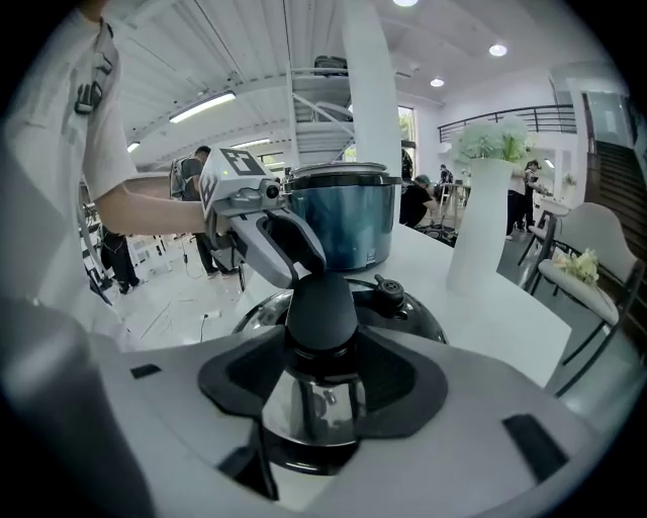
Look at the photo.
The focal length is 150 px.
Seen from the camera, pixel 432,266 lies at a depth of 32.8 centimeters.
Seen from the camera, pixel 320,348 lies at a depth of 8.6 centimeters.
Seen from the camera, pixel 198,309 lies at a depth of 132.5 centimeters.
Seen from the camera, pixel 332,347 lies at a depth of 8.6 centimeters.
